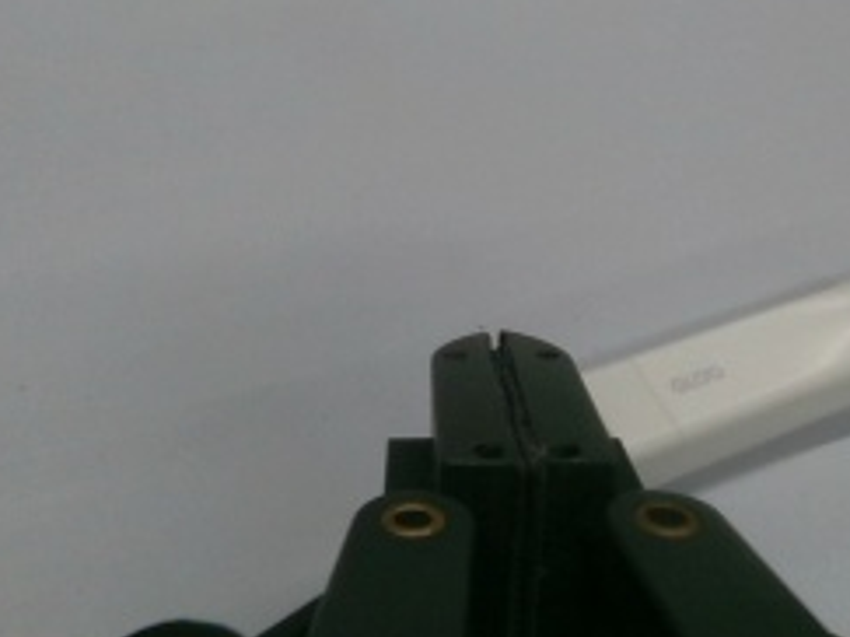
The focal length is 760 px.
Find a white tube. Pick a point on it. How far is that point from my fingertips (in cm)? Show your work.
Where the fingertips would meet: pixel (481, 404), depth: about 11.4 cm
White tube: pixel (795, 362), depth: about 14.1 cm
Forward = object depth - fingertip depth = 14.1 - 11.4 = 2.7 cm
Right of the fingertips: about 6.1 cm
Down from the fingertips: about -0.6 cm
Total distance = sqrt(forward^2 + right^2 + down^2) = sqrt(2.7^2 + 6.1^2 + (-0.6)^2) = 6.7 cm
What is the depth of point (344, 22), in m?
0.237
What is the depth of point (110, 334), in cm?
16.1
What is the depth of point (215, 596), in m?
0.129
